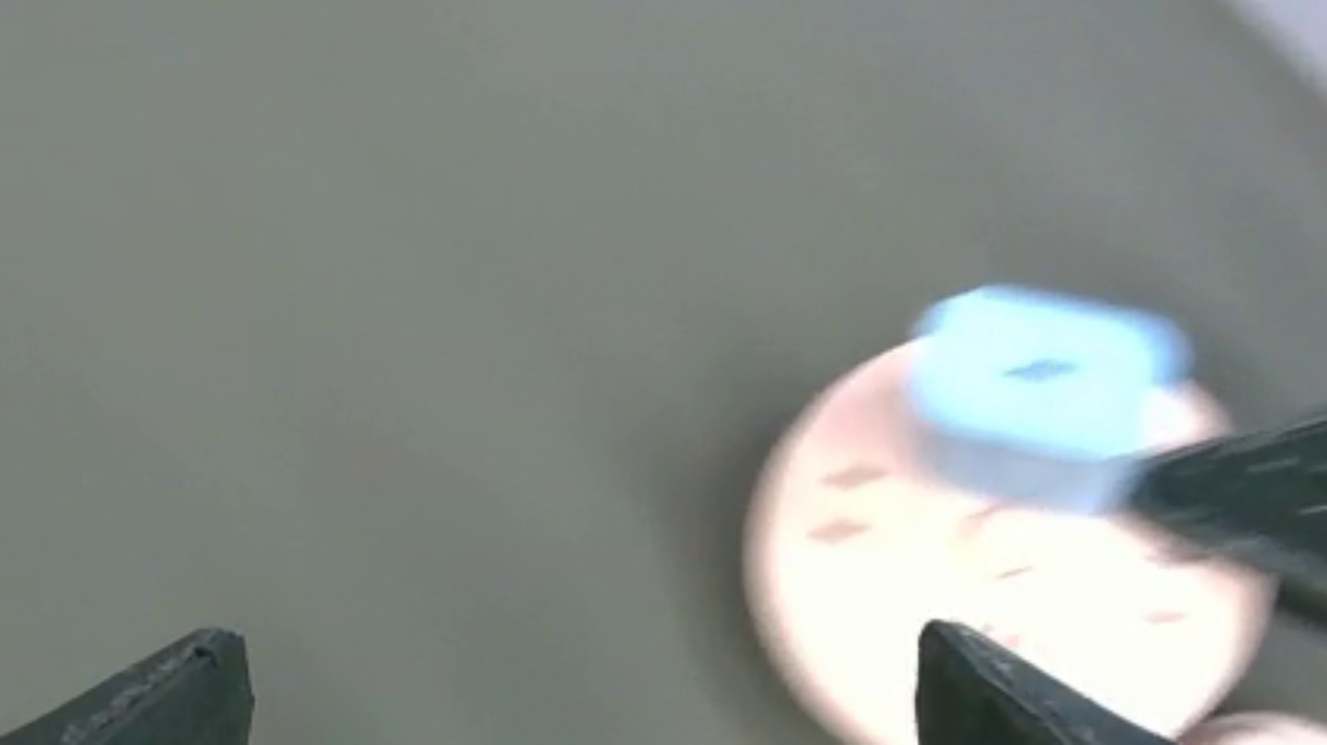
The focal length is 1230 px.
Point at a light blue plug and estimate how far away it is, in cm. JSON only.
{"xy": [1032, 385], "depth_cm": 22.2}
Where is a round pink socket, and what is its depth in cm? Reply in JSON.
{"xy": [863, 545], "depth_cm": 26.1}
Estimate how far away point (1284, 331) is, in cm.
38.0
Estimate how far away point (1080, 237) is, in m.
0.375
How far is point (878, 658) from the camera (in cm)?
25.3
